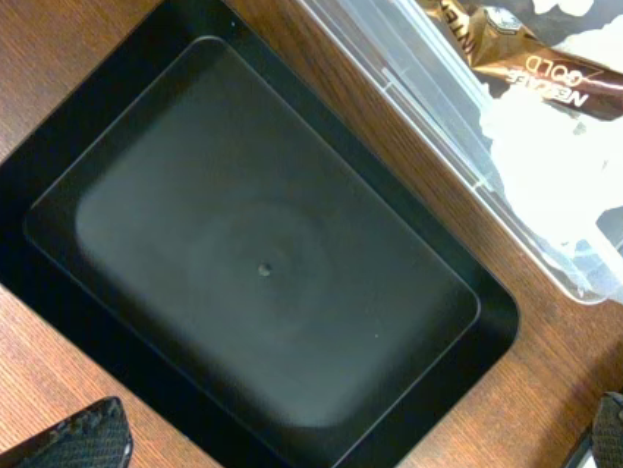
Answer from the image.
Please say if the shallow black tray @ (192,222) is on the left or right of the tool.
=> Left
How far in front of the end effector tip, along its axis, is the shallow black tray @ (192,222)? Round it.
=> 20 cm
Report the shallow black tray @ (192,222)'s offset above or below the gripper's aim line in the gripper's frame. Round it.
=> Down: 4 cm
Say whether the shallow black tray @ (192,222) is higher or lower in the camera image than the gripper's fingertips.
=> Higher
